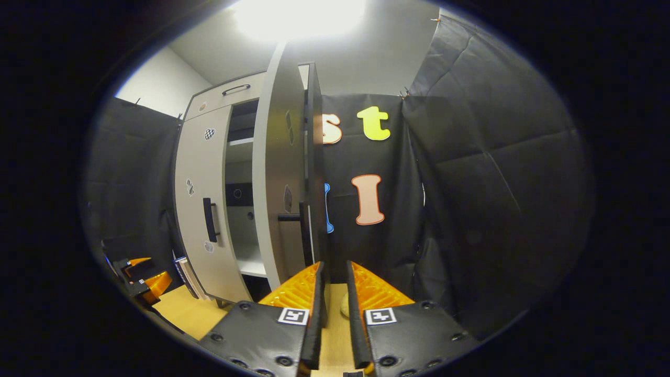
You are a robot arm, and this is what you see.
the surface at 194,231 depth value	15.3 cm
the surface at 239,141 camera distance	15.0 cm
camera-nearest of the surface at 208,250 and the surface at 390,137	the surface at 208,250
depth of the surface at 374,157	34.8 cm
